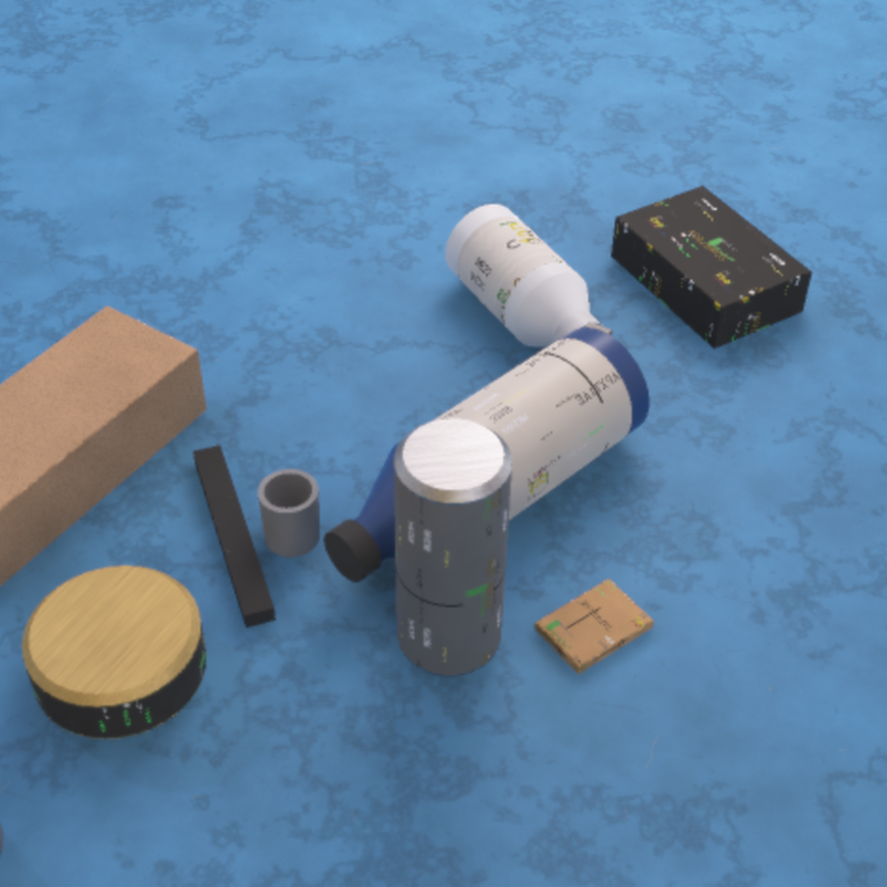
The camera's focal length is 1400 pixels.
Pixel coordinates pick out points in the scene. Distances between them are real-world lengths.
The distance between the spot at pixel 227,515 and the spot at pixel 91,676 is 0.136m.
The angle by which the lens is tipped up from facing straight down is 45 degrees.
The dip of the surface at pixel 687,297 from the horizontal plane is 90 degrees.
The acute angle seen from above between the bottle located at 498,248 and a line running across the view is 59 degrees.
